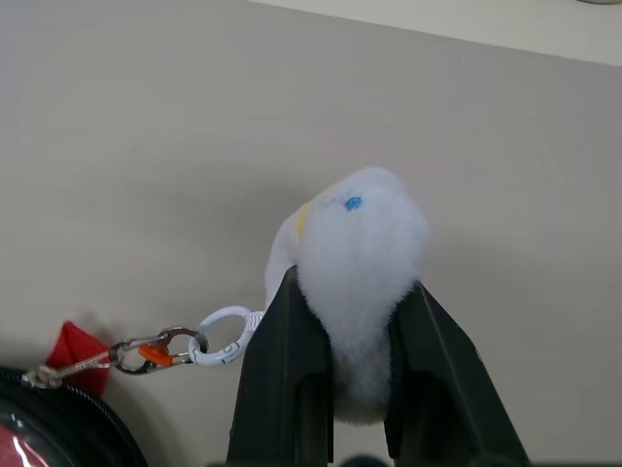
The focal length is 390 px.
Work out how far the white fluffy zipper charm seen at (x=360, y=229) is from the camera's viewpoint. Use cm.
Roughly 6.8 centimeters from the viewpoint.
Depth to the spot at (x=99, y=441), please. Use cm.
Estimated at 15.3 centimeters.
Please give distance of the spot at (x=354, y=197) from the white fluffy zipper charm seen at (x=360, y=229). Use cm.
It comes to 0.8 centimeters.
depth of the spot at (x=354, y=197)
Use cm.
Approximately 7.3 centimeters.
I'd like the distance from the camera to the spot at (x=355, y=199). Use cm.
7.2 centimeters or so.
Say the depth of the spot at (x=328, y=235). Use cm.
6.9 centimeters.
